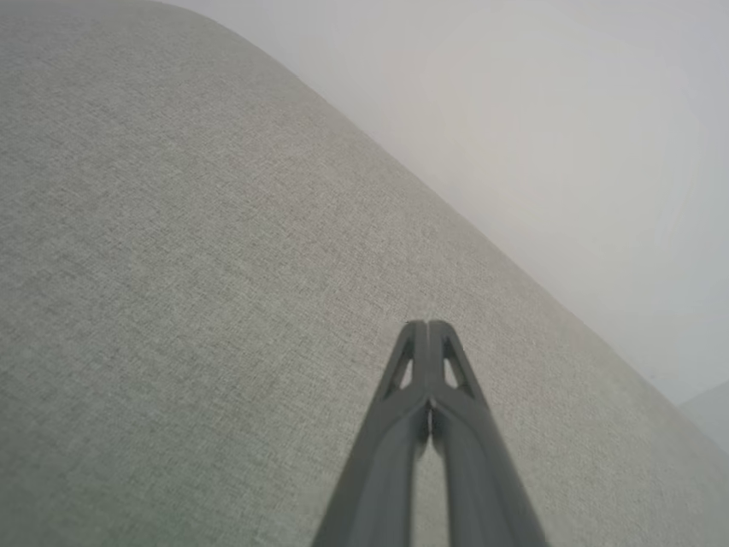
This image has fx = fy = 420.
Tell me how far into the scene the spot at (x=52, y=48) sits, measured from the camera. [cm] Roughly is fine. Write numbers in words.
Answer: Twenty-five centimetres
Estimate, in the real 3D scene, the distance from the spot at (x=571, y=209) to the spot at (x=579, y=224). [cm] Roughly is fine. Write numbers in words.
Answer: Three centimetres
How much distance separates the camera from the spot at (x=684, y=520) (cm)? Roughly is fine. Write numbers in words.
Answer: Twenty-eight centimetres
